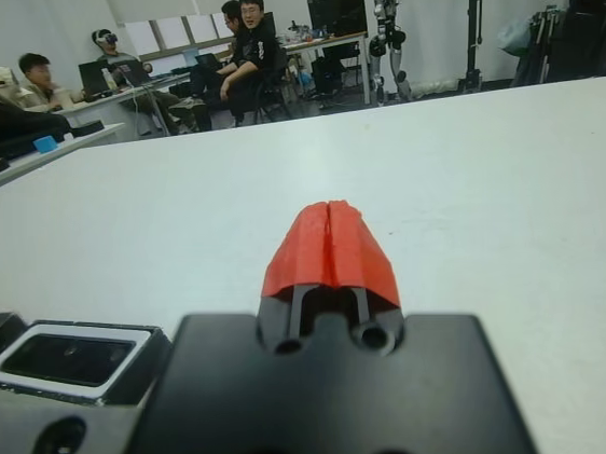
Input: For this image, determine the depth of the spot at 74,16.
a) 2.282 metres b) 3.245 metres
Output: b)
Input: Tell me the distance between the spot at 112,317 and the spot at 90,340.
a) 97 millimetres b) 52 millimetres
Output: b)
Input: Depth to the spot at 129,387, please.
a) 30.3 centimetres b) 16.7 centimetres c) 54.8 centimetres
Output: b)
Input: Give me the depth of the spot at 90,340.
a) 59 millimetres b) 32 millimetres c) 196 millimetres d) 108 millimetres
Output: c)
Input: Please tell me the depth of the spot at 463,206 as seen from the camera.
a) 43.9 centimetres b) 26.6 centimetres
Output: b)
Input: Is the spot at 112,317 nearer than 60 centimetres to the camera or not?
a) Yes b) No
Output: a)
